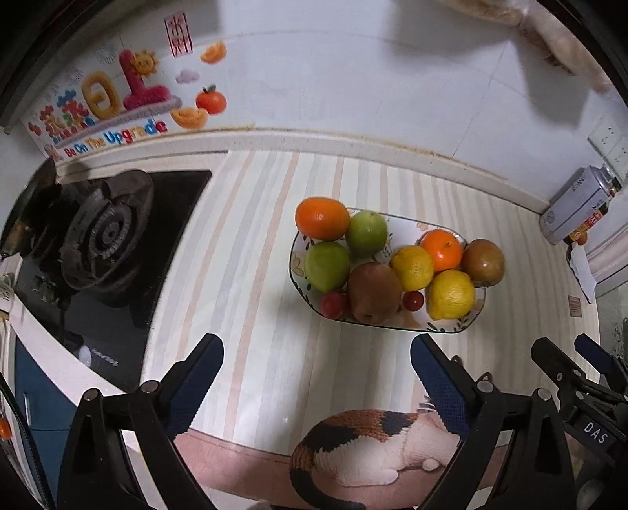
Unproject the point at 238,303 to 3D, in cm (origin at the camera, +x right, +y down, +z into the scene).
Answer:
(-10.0, 4.7, 29.8)

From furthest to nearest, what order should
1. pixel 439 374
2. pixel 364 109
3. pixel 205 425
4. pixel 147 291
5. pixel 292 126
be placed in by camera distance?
pixel 292 126
pixel 364 109
pixel 147 291
pixel 205 425
pixel 439 374

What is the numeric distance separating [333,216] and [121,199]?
0.407 meters

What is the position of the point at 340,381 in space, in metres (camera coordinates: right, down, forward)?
(0.029, 0.136, 0.263)

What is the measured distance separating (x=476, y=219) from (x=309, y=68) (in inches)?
14.92

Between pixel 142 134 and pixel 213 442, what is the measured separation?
1.976ft

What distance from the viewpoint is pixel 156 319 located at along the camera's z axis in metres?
0.283

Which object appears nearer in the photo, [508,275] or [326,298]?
[326,298]

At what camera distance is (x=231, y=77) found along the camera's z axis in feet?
0.909

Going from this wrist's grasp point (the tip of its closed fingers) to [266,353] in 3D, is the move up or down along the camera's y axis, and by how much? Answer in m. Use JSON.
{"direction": "down", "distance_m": 0.070}

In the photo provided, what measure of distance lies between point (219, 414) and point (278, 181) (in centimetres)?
35.9

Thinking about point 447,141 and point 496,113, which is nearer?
point 496,113

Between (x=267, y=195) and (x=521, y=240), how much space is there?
1.636ft

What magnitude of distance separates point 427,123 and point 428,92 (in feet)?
0.201

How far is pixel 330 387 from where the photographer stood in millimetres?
260

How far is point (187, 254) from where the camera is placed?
325 millimetres

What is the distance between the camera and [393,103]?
0.973 ft

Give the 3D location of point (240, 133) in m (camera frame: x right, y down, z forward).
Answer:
(-0.140, -0.247, 0.381)

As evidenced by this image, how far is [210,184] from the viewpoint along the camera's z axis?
38.0 cm

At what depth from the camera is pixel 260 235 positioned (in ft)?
1.113

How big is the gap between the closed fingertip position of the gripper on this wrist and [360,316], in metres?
0.127

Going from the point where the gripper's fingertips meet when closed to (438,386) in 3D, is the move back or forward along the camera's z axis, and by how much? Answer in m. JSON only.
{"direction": "back", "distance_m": 0.048}

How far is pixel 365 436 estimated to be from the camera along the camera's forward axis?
0.234 m

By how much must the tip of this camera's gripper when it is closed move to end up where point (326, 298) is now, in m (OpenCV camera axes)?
(0.012, -0.001, 0.124)

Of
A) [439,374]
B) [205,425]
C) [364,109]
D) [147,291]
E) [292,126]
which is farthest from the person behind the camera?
[292,126]

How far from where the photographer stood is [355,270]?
26.1 centimetres

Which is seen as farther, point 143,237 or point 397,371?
point 143,237
